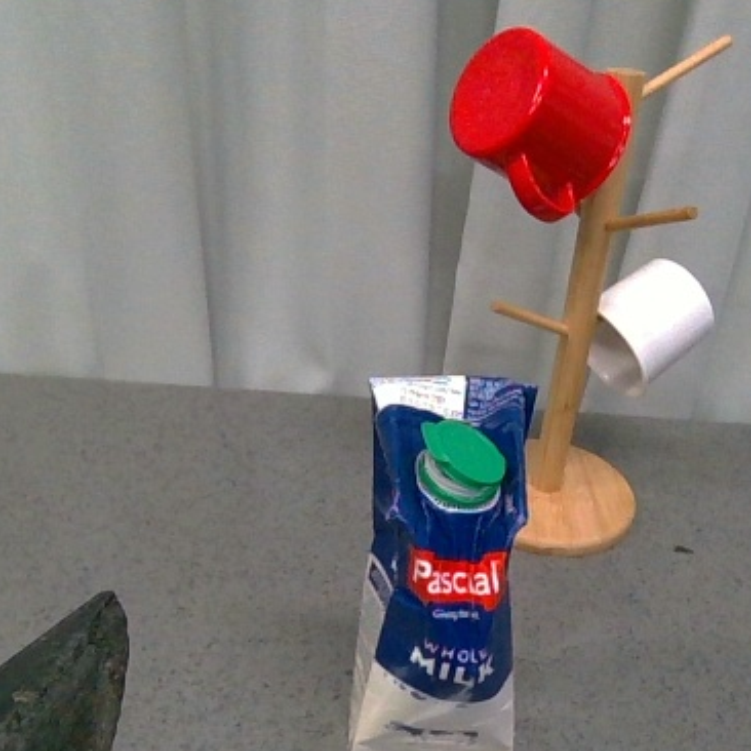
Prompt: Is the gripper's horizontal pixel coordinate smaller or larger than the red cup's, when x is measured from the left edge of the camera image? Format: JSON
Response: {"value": "smaller"}

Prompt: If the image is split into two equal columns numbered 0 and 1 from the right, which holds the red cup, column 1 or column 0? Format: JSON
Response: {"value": "column 0"}

